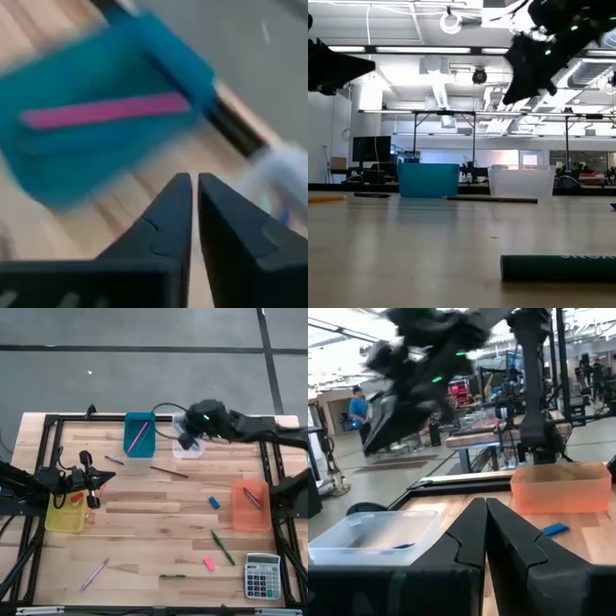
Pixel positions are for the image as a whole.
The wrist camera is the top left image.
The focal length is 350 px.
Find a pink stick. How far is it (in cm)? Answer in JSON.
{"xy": [105, 109], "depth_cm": 34.1}
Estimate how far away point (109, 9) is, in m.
0.431
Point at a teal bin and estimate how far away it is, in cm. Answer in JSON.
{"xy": [87, 127], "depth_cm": 32.9}
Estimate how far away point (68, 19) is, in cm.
41.9
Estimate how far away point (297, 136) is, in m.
1.265
